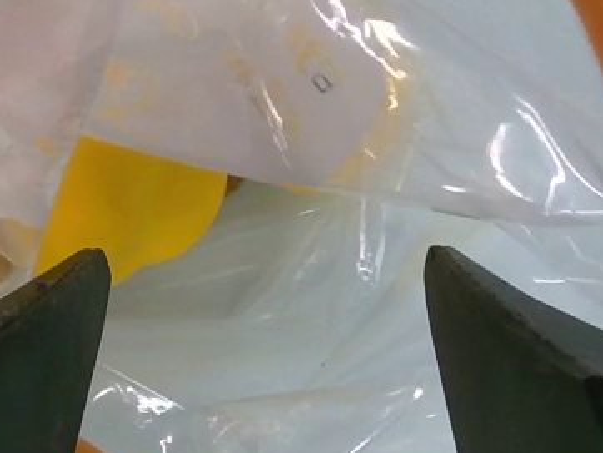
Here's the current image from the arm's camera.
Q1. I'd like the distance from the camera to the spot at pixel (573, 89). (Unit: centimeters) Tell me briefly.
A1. That's 27 centimeters.

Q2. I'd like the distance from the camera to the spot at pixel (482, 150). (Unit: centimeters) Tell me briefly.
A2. That's 26 centimeters.

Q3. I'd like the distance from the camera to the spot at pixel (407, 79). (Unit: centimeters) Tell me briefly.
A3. That's 26 centimeters.

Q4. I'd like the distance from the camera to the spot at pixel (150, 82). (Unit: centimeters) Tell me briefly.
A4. That's 24 centimeters.

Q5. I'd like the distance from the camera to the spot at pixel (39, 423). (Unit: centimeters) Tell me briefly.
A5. That's 11 centimeters.

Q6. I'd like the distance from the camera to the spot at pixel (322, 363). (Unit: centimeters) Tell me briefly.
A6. That's 25 centimeters.

